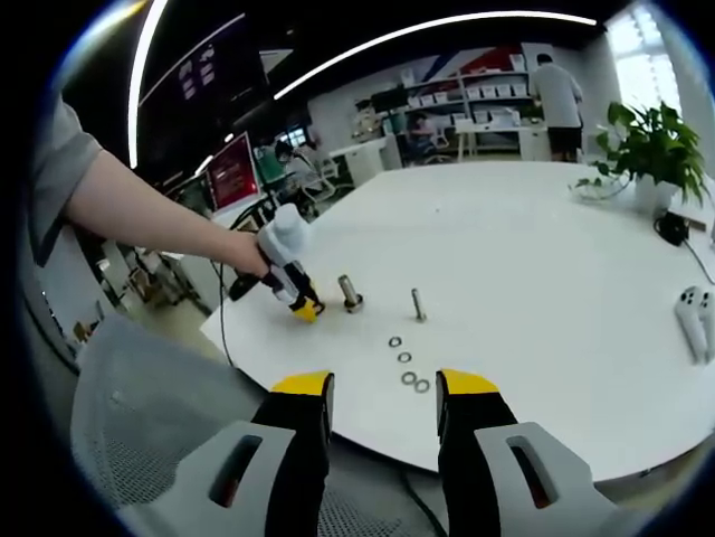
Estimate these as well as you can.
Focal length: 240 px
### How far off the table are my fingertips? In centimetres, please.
The drop is 15.1 cm.

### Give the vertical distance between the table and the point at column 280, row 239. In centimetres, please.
It's 16.9 cm up.

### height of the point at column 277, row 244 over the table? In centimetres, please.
It's 16.2 cm up.

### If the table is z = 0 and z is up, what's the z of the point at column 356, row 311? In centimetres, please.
Its height is 0.0 cm.

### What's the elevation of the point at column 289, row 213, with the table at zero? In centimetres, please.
It's 19.5 cm up.

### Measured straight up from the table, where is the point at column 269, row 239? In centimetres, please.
Its height is 17.4 cm.

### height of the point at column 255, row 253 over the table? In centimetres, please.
It's 16.2 cm up.

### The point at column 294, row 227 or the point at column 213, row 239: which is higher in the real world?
It's the point at column 213, row 239.

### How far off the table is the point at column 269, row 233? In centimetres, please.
It's 18.1 cm up.

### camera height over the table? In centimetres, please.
The camera is at 26.7 cm.

